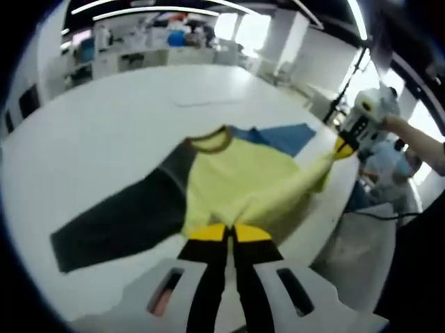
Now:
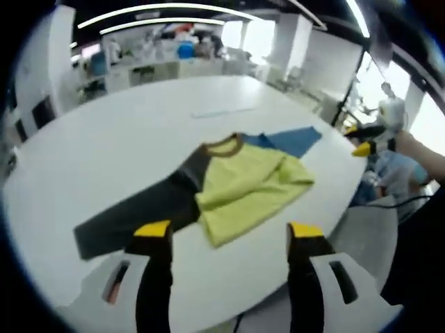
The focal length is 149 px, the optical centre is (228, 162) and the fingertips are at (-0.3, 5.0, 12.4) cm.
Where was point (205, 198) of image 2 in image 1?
[189, 202]
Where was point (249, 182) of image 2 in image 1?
[239, 183]
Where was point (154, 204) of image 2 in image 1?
[130, 208]
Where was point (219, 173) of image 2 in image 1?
[205, 172]
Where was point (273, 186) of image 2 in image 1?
[266, 188]
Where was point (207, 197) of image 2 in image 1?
[191, 200]
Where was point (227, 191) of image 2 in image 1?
[214, 193]
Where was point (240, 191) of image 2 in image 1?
[229, 193]
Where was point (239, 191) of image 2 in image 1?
[228, 194]
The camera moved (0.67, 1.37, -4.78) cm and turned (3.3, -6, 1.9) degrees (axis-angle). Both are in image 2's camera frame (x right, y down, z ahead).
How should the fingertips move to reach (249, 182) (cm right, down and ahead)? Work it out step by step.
Same point in image 1: (239, 183)
Lens distortion: small
With the camera's turn undone = (239, 183) rotated by (-3.3, 6, -1.9) degrees = (256, 192)
Disparity in y = 192 - 182 = 10 px
Pixels from centre = 192 - 162 = 30 px
Depth = (focal length * move down - pixels from centre * move ahead) / disparity = (149 * 1.37 - 30 * (-4.78)) / 10 = (204.13 - (-143.4)) / 10 = 347.53 / 10 = 34.8 cm
Right of the camera = (x - centre x) * depth / focal length = (249 - 228) * 34.8 / 149 = 4.9 cm
Down from the camera = (y - centre y) * depth / focal length = (182 - 162) * 34.8 / 149 = 4.7 cm
Offset = (right, down, depth) - fingertips = (4.9, 4.7, 34.8) - (-0.3, 5.0, 12.4) = (5.2, -0.3, 22.4) cm
Would the fingertips close on that exact spot? no
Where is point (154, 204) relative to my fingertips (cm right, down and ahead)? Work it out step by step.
Same point in image 1: (130, 208)
Lens distortion: too large to triangulate
Estimated depth ~ 27.3 cm
Right of the camera ~ -15.5 cm
Down from the camera ~ 8.7 cm
Offset = (right, down, depth) - fingertips = (-15.5, 8.7, 27.3) - (-0.3, 5.0, 12.4) = (-15.2, 3.7, 14.9) cm
Would the fingertips close on that exact spot? no
